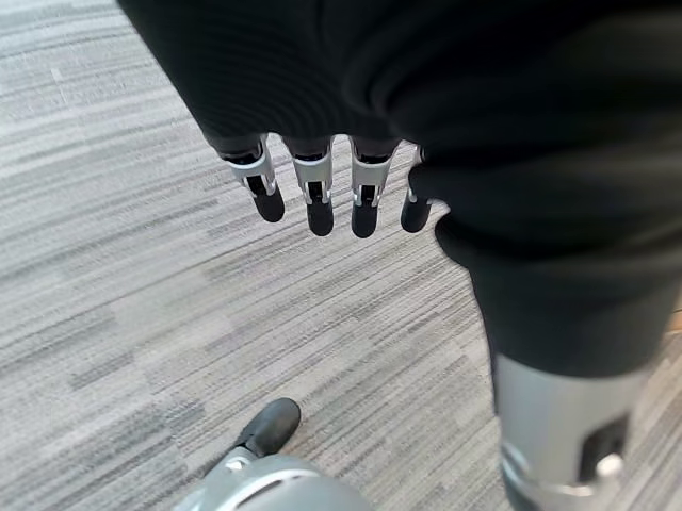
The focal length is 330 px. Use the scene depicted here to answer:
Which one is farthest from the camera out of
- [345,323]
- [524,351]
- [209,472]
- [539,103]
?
[345,323]

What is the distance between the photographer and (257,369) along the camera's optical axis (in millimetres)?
531

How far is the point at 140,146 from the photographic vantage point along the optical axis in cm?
59.8

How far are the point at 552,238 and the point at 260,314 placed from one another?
0.544 m

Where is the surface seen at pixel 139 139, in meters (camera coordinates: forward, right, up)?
(0.601, -0.376, 0.244)

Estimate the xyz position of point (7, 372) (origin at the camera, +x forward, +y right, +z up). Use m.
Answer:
(0.458, -0.472, -0.134)

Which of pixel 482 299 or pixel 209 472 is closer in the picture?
pixel 482 299

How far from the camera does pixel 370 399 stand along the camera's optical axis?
0.557m

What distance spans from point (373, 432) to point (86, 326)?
0.468 metres

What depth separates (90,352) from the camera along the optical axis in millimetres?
488

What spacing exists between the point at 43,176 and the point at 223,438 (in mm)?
513

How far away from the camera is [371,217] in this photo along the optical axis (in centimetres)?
18.9

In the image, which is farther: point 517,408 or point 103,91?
point 103,91

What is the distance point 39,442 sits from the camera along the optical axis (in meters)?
0.443

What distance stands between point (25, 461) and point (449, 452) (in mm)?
612

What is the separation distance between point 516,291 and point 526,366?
19 millimetres

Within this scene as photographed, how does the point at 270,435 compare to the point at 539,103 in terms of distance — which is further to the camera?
the point at 270,435

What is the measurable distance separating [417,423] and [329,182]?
0.508 meters

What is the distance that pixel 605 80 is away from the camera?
0.042 m

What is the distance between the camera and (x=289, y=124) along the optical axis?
8.2cm

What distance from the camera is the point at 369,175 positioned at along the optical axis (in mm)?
145

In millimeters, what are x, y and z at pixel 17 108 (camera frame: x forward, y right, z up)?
(564, -569, 289)

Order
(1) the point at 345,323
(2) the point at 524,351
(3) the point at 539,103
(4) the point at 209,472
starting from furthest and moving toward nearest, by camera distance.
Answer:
(1) the point at 345,323
(4) the point at 209,472
(2) the point at 524,351
(3) the point at 539,103
